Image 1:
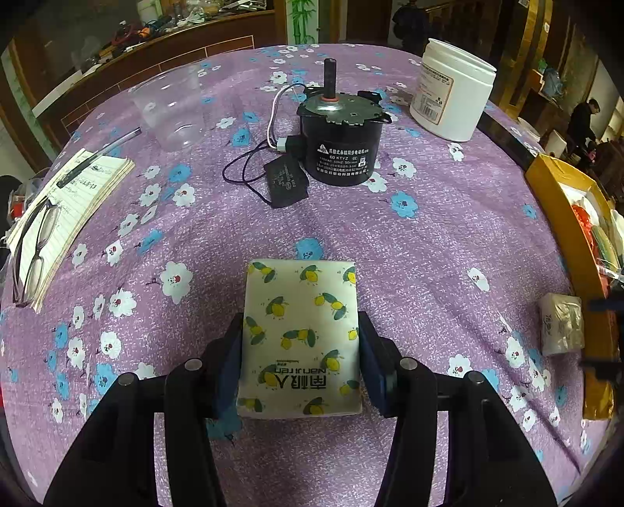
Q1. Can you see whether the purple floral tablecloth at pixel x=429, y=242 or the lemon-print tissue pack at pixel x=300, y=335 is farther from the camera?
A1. The purple floral tablecloth.

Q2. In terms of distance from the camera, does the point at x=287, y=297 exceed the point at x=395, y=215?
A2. No.

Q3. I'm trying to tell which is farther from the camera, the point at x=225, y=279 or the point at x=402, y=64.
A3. The point at x=402, y=64.

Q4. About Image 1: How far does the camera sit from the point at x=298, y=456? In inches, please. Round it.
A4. 4 in.

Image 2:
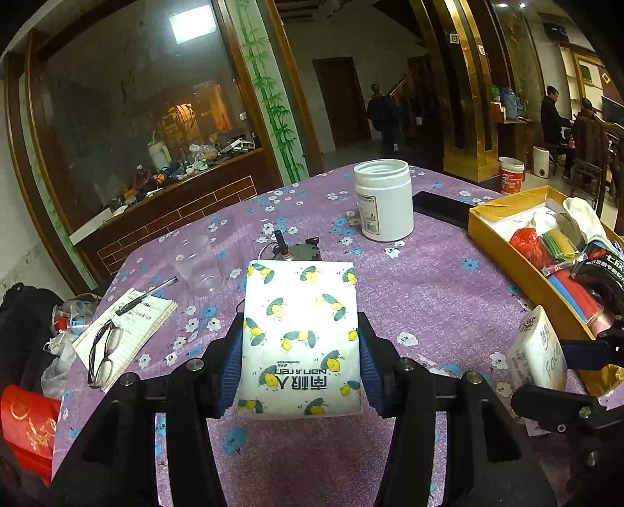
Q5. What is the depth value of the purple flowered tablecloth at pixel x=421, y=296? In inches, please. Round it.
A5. 9 in.

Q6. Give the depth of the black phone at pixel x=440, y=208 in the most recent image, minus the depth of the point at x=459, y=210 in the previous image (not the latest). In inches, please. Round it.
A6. 8 in.

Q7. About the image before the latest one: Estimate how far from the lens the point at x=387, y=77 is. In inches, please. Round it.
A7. 12 in.

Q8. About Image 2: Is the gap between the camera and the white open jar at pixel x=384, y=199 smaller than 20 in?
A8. Yes.

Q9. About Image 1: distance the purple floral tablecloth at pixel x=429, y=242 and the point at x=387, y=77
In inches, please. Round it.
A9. 13 in.

